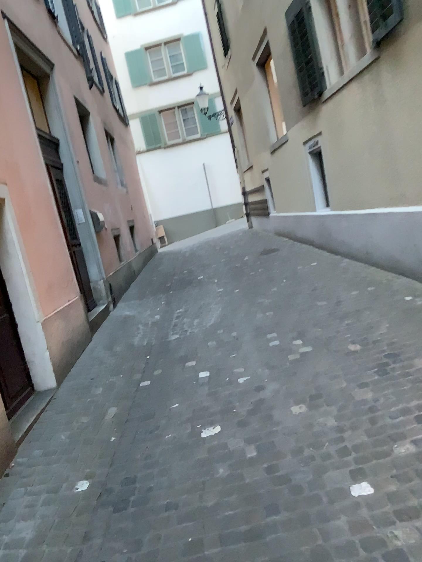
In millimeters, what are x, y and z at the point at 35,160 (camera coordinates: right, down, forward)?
(-1730, -1135, 4621)

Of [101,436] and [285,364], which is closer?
[101,436]

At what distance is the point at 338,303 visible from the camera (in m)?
4.70

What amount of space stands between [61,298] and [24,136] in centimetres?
157

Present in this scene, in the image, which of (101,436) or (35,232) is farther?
(35,232)

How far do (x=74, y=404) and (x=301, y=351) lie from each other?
1.83 metres

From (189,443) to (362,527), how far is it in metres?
1.17

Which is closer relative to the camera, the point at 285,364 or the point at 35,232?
the point at 285,364

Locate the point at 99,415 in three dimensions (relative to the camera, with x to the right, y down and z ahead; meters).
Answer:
(-0.81, 1.02, 3.39)

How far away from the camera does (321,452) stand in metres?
2.38

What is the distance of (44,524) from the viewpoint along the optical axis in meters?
2.28

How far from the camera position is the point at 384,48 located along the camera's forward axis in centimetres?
462

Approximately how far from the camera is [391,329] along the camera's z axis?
3.72 m

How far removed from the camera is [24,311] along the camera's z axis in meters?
3.87

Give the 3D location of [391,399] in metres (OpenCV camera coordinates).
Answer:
(1.04, 0.72, 2.68)

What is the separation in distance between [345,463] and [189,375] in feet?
5.80

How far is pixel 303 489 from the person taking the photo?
7.03 ft

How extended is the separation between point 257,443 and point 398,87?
12.2 feet

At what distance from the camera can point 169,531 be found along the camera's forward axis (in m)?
2.09

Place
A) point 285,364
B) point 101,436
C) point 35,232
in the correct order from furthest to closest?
point 35,232, point 285,364, point 101,436

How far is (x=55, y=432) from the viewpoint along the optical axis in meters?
3.19

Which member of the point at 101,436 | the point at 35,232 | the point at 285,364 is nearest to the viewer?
the point at 101,436

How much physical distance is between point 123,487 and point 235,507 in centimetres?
68
